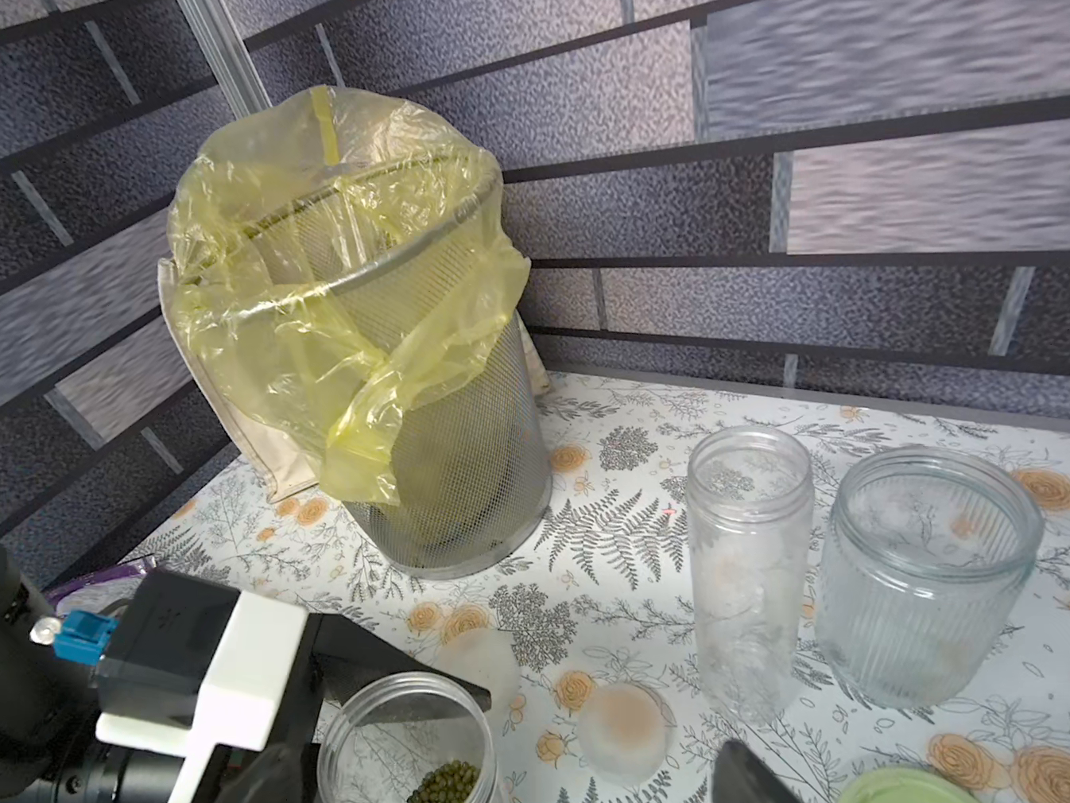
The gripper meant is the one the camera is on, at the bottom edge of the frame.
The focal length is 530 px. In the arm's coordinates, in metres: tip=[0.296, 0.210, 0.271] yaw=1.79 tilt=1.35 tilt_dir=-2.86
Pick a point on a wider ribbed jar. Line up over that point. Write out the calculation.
Wider ribbed jar: at (932, 539)
Going straight down, the gripper lands: below the picture
Offset right in the picture ≈ 0.170 m
Offset up in the picture ≈ 0.134 m
Picture right, in the arm's axes = (cos(yaw), sin(yaw)) = (cos(1.79), sin(1.79)) = (-0.217, 0.976)
Picture up, in the arm's axes = (-sin(yaw), cos(yaw)) = (-0.976, -0.217)
Move = offset right * picture right + offset up * picture up = 0.170 * (-0.217, 0.976) + 0.134 * (-0.976, -0.217) = (-0.168, 0.137) m
Goal = tip + move = (0.296, 0.210) + (-0.168, 0.137) = (0.128, 0.347) m
Length of the move = sqrt((-0.168)^2 + 0.137^2) = 0.217 m
Lined up before moving (within 0.02 m)? 0.217 >= 0.02, so no
